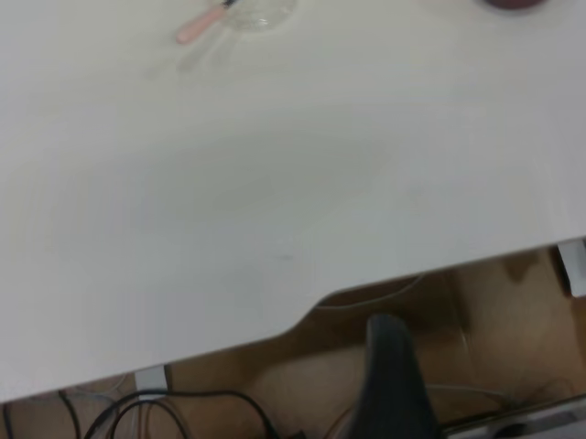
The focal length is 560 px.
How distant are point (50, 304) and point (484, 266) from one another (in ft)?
3.586

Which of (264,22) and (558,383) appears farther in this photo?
(558,383)

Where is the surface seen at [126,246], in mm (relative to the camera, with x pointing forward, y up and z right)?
(464, -17, -142)

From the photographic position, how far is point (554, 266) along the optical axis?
1.336 metres

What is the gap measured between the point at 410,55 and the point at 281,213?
0.192 meters

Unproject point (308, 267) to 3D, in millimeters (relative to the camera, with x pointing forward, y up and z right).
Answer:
(462, -34, 7)

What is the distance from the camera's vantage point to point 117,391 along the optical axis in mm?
1317

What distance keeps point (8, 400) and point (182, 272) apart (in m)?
0.159

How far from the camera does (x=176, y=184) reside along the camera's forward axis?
18.87 inches

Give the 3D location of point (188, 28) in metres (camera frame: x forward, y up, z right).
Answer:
(0.518, 0.181, -0.102)

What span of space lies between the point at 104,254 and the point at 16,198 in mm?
90

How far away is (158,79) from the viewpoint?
1.657 ft

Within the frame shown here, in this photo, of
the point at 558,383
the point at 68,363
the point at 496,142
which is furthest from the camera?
the point at 558,383

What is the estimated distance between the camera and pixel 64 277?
0.455 metres

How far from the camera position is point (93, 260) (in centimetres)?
46.0

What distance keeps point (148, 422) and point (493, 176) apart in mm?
1061

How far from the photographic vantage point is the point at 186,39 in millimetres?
514

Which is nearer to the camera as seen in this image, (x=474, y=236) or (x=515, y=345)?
(x=474, y=236)

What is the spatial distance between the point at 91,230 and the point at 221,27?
21.8 cm

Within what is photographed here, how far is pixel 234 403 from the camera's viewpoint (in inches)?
51.08

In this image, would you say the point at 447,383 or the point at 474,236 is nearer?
the point at 474,236

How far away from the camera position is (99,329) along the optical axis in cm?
44.5

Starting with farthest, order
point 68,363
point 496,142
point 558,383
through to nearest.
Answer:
1. point 558,383
2. point 496,142
3. point 68,363
